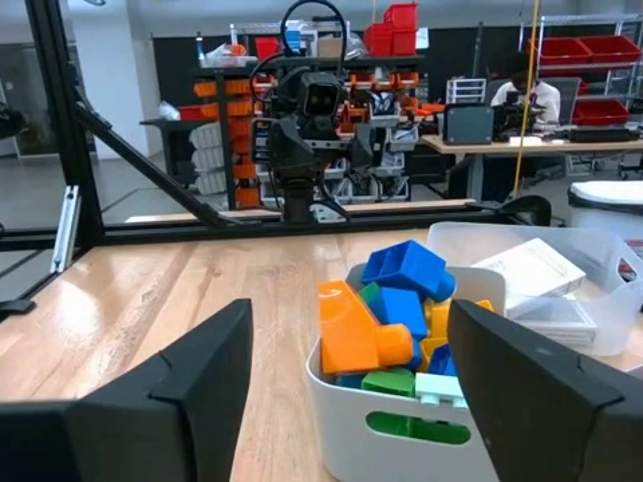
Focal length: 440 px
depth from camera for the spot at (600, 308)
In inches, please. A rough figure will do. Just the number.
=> 15
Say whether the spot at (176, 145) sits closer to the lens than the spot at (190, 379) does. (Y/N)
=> N
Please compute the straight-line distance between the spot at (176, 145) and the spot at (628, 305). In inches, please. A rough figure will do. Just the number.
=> 149
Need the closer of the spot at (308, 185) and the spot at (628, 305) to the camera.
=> spot at (628, 305)
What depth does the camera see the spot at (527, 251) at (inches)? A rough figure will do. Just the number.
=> 18
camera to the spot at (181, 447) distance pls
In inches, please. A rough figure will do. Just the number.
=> 2
